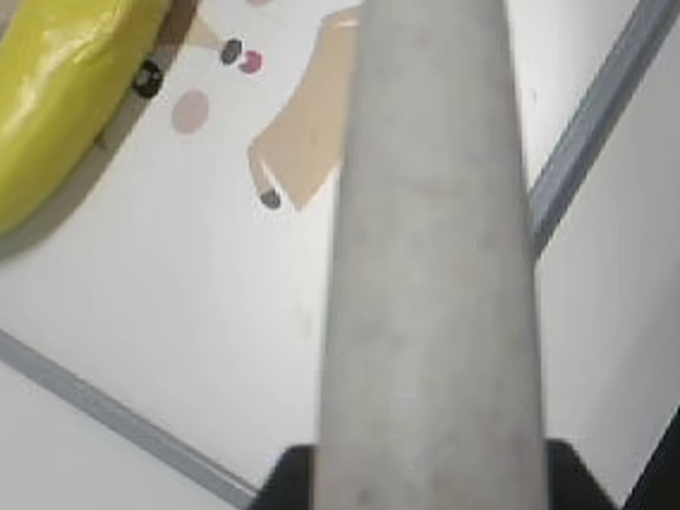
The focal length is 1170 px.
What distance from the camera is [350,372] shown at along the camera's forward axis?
9.1cm

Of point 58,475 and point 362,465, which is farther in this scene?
point 58,475

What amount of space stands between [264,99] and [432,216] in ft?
0.852

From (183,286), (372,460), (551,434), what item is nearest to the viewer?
(372,460)

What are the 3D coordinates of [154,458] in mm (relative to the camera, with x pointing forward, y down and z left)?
(352, 60, 55)

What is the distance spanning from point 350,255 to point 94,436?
276 mm

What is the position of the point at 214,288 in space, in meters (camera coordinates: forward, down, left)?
(0.348, 0.010, 0.037)

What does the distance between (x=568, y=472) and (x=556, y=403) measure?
223 millimetres

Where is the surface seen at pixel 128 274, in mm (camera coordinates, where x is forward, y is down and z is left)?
(356, 6, 63)

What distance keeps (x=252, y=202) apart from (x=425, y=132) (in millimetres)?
250

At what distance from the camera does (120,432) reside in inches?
13.92

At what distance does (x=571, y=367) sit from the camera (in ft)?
1.064

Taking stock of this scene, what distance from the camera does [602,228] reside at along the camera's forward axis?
0.326 meters

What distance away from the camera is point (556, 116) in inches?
12.86

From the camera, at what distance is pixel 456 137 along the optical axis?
100 millimetres

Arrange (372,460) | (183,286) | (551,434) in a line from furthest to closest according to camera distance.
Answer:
(183,286) > (551,434) > (372,460)

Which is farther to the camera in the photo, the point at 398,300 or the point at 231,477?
the point at 231,477

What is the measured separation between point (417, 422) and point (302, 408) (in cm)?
25.4

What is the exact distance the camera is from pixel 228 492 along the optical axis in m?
0.342

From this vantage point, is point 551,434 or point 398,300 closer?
point 398,300

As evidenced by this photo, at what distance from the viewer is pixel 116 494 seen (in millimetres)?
354

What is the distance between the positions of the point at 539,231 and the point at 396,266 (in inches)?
9.36

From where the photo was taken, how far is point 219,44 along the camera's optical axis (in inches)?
13.98
